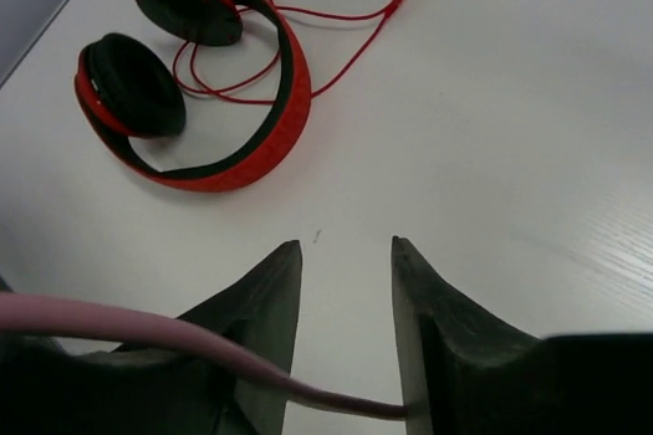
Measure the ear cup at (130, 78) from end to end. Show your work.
True span ≈ 8.5 cm
Endpoints: (102, 39), (170, 134)
Span in pixels = √((170 − 102)² + (134 − 39)²) = 117 px
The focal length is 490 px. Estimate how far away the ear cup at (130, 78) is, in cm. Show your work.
Distance from the camera = focal length × true span / span in pixels = 490 × 8.5 / 117 = 35.6 cm
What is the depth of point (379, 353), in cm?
30.8
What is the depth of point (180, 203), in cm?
39.8
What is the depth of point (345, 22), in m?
0.406
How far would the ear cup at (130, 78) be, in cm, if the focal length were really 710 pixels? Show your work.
Distance from the camera = focal length × true span / span in pixels = 710 × 8.5 / 117 = 51.6 cm
